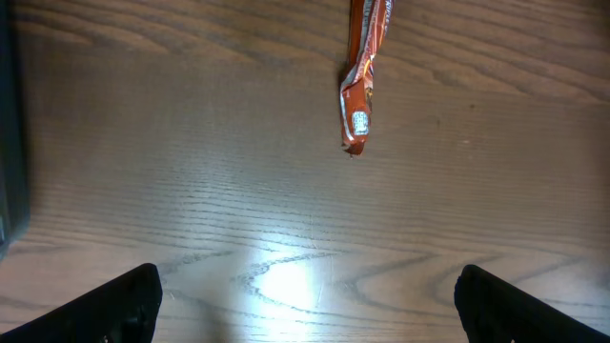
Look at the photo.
how far do the fingers have to go forward to get to the red packet
18.2 cm
Gripper needs to face the red packet. What's the shift across and up/down?
right: 4.2 cm, up: 1.1 cm
